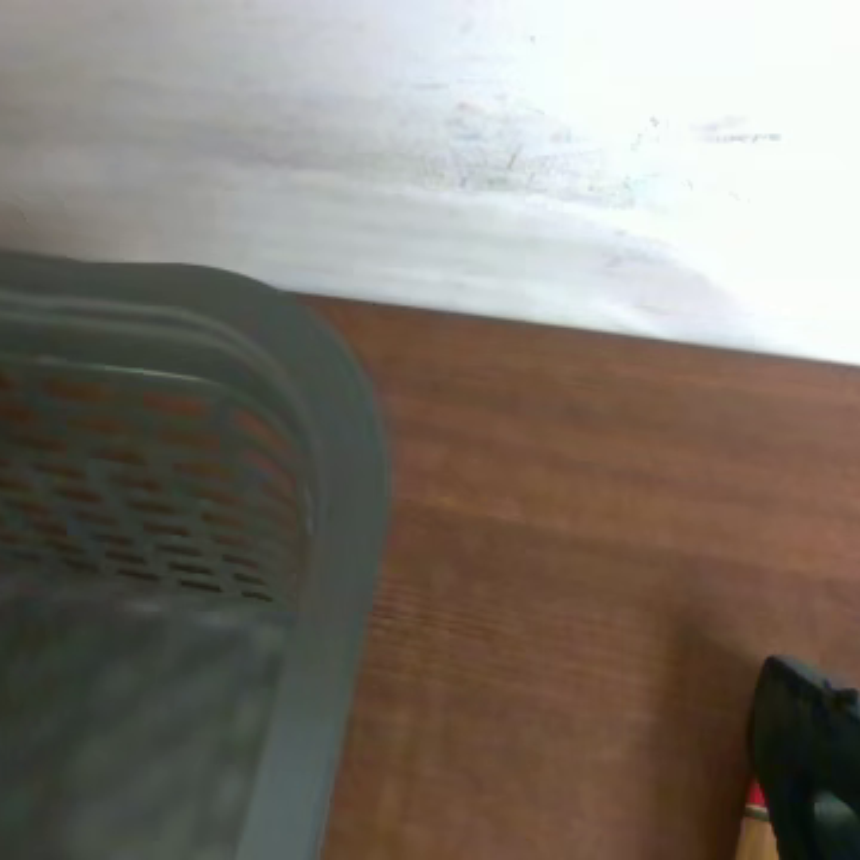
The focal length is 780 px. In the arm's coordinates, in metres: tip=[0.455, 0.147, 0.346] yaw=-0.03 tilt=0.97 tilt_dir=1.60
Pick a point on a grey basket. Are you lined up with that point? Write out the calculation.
Grey basket: at (15, 464)
Where the gripper would land if it went straight down: (426, 828)
Gap right in the image ≈ -0.165 m
Gap up in the image ≈ 0.129 m
Image right, in the arm's axes = (cos(yaw), sin(yaw)) = (cos(-0.03), sin(-0.03)) = (1.000, -0.030)
Image up, in the arm's axes = (-sin(yaw), cos(yaw)) = (0.030, 1.000)
Move = gap right × image right + gap up × image up = -0.165 × (1.000, -0.030) + 0.129 × (0.030, 1.000) = (-0.161, 0.134) m
New position = tip + move = (0.455, 0.147) + (-0.161, 0.134) = (0.294, 0.281) m
Distance to move = √((-0.161)² + 0.134²) = 0.209 m
Lined up (within 0.02 m)? 0.209 ≥ 0.02, so no
